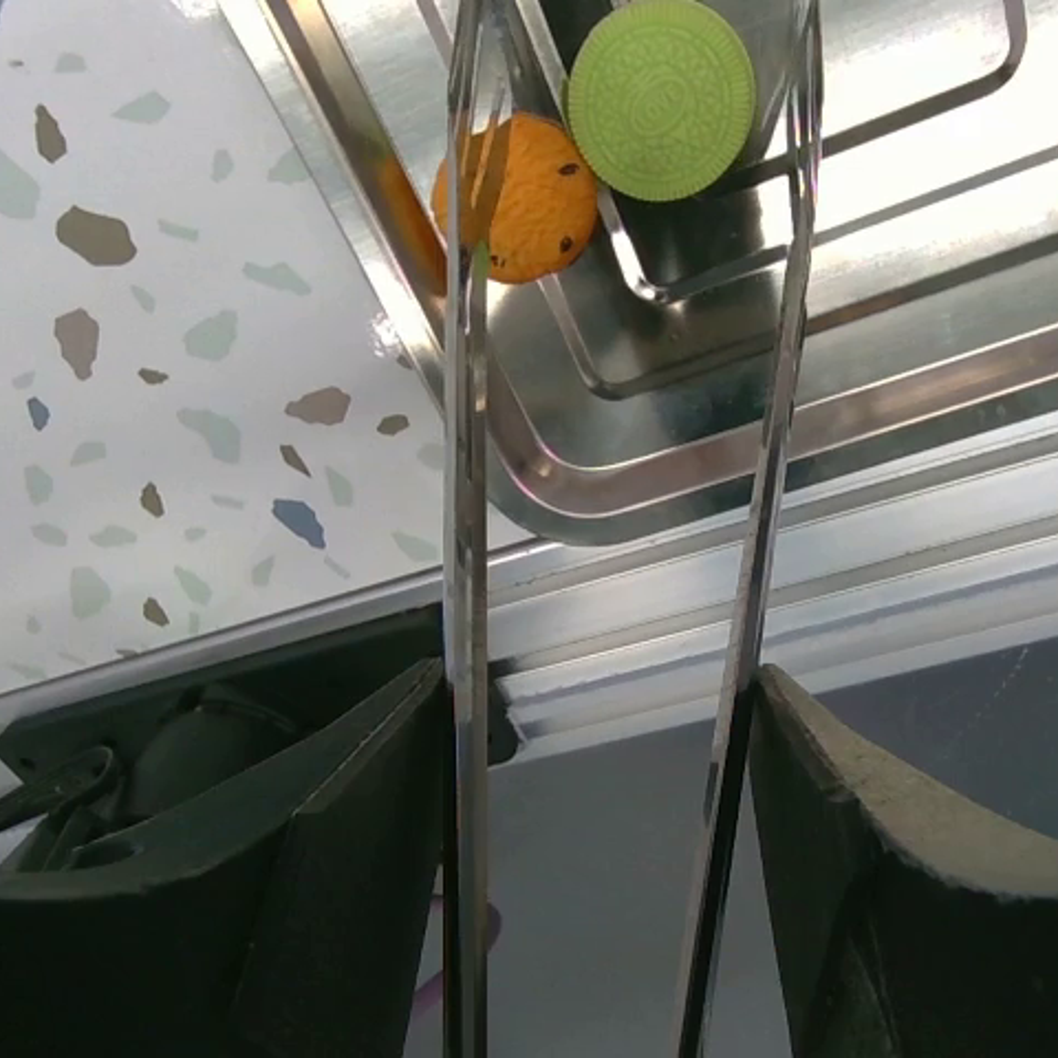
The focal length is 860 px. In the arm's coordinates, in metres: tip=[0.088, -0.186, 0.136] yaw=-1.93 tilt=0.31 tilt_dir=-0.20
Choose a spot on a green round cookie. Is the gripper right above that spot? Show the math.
Green round cookie: pixel (664, 76)
Spot straight below the gripper: (635, 402)
Error right in the picture ≈ 0.007 m
Error up in the picture ≈ 0.087 m
Picture right, in the arm's axes = (cos(yaw), sin(yaw)) = (cos(-1.93), sin(-1.93)) = (-0.352, -0.936)
Picture up, in the arm's axes = (-sin(yaw), cos(yaw)) = (0.936, -0.352)
Move = error right × picture right + error up × picture up = 0.007 × (-0.352, -0.936) + 0.087 × (0.936, -0.352) = (0.079, -0.037) m
Goal = tip + move = (0.088, -0.186) + (0.079, -0.037) = (0.167, -0.223) m
Length of the move = √(0.079² + (-0.037)²) = 0.087 m
Lined up (within 0.02 m)? 0.087 ≥ 0.02, so no
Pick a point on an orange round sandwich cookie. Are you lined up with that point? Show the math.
Orange round sandwich cookie: pixel (547, 210)
Spot straight below the gripper: (635, 402)
Error right in the picture ≈ -0.023 m
Error up in the picture ≈ 0.055 m
Picture right, in the arm's axes = (cos(yaw), sin(yaw)) = (cos(-1.93), sin(-1.93)) = (-0.352, -0.936)
Picture up, in the arm's axes = (-sin(yaw), cos(yaw)) = (0.936, -0.352)
Move = error right × picture right + error up × picture up = -0.023 × (-0.352, -0.936) + 0.055 × (0.936, -0.352) = (0.060, 0.002) m
Goal = tip + move = (0.088, -0.186) + (0.060, 0.002) = (0.148, -0.184) m
Length of the move = √(0.060² + 0.002²) = 0.060 m
Lined up (within 0.02 m)? 0.060 ≥ 0.02, so no
